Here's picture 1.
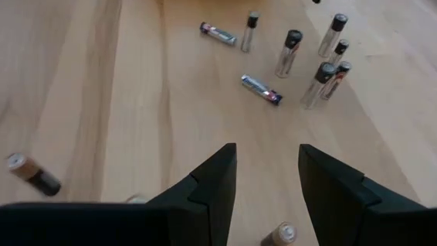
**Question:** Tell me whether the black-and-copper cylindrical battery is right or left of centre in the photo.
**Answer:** left

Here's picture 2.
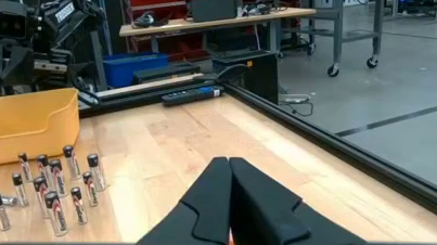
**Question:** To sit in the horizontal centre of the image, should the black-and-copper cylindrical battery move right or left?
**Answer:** right

